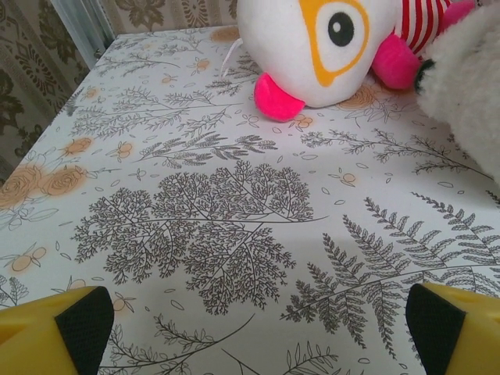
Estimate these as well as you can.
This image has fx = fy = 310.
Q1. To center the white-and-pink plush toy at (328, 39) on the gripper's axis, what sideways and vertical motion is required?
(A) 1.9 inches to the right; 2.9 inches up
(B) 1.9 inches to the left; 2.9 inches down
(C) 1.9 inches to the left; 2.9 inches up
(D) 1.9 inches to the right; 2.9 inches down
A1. (A) 1.9 inches to the right; 2.9 inches up

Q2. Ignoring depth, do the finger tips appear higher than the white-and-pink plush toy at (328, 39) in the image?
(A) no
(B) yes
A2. (A) no

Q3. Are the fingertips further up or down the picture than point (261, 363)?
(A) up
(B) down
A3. (A) up

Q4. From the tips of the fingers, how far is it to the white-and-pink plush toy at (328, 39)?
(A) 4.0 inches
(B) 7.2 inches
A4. (B) 7.2 inches

